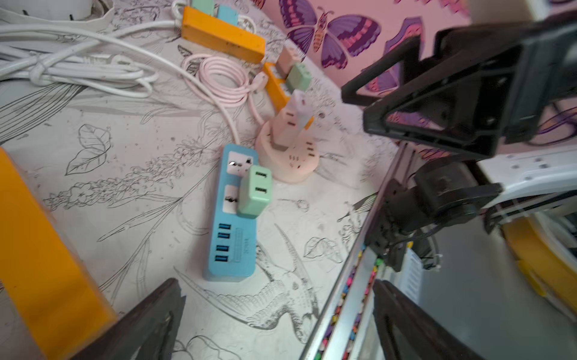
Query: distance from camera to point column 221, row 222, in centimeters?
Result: around 21.7 centimeters
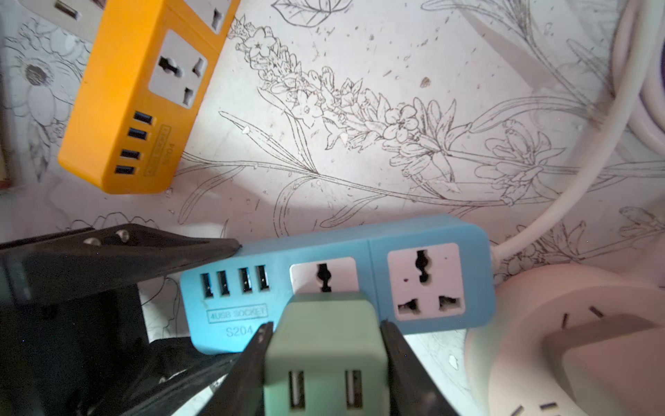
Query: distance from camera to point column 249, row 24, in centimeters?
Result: around 16.2 centimeters
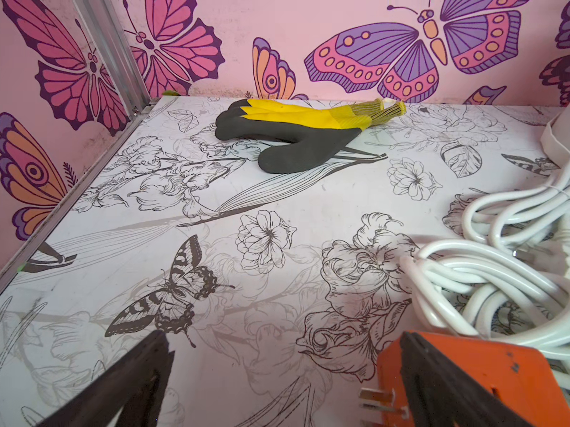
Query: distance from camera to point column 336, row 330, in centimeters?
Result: around 16.9 centimeters
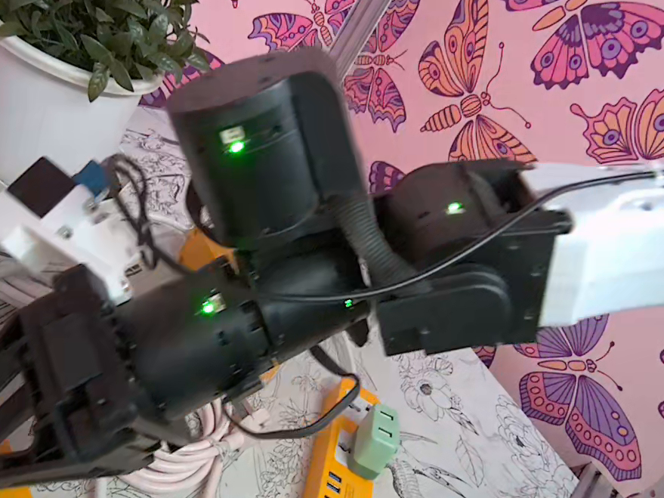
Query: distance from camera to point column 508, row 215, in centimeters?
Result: around 21.5 centimeters
